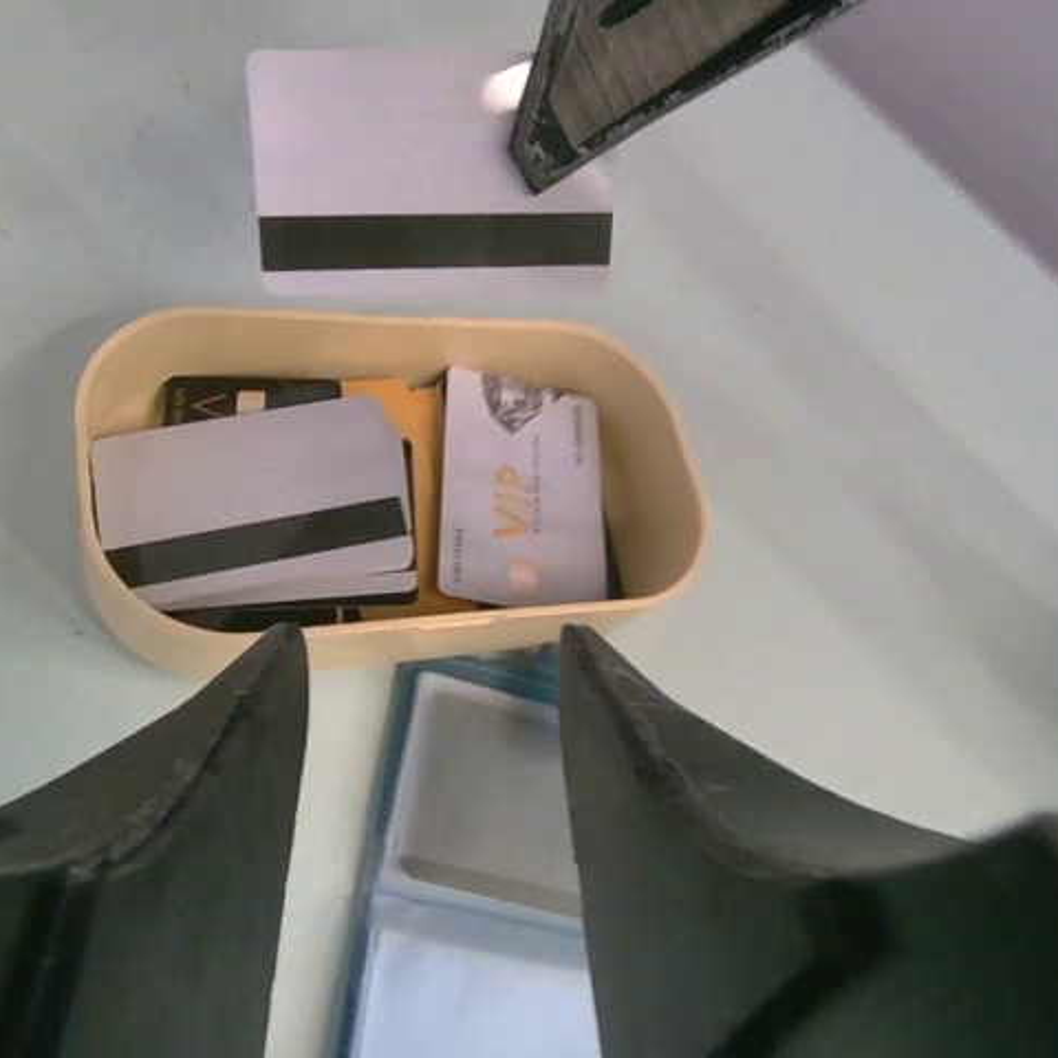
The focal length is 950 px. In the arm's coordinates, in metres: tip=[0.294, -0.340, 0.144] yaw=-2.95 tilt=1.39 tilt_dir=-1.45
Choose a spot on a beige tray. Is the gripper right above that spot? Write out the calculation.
Beige tray: pixel (186, 340)
Spot straight below the gripper: (272, 816)
Offset right in the picture ≈ -0.043 m
Offset up in the picture ≈ 0.125 m
Picture right, in the arm's axes = (cos(yaw), sin(yaw)) = (cos(-2.95), sin(-2.95)) = (-0.982, -0.190)
Picture up, in the arm's axes = (-sin(yaw), cos(yaw)) = (0.190, -0.982)
Move = offset right × picture right + offset up × picture up = -0.043 × (-0.982, -0.190) + 0.125 × (0.190, -0.982) = (0.066, -0.115) m
New position = tip + move = (0.294, -0.340) + (0.066, -0.115) = (0.360, -0.455) m
Distance to move = √(0.066² + (-0.115)²) = 0.133 m
Lined up (within 0.02 m)? 0.133 ≥ 0.02, so no
